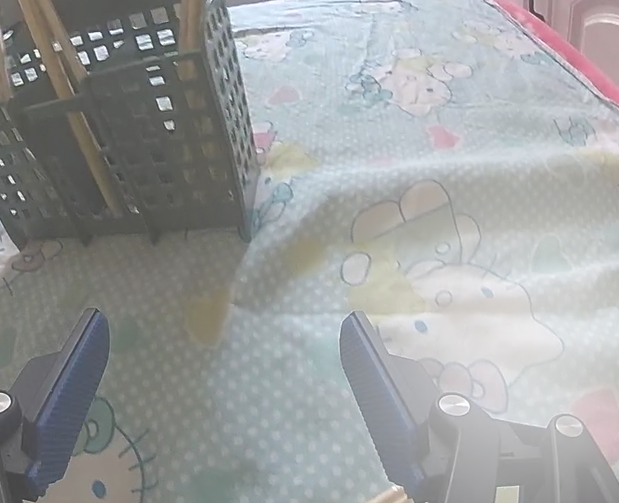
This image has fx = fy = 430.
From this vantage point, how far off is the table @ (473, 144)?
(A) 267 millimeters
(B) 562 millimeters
A
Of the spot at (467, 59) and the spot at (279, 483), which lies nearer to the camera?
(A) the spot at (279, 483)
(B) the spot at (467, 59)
A
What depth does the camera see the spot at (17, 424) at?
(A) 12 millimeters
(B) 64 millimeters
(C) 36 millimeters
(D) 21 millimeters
B
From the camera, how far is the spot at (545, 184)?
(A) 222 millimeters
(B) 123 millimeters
A
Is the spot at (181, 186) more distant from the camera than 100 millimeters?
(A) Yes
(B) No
A
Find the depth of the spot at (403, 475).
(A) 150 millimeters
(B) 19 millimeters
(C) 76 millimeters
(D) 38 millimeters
C
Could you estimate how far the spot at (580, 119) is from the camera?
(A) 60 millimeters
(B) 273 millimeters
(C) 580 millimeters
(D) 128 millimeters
B
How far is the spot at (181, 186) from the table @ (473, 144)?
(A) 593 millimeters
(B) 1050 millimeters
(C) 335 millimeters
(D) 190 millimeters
D
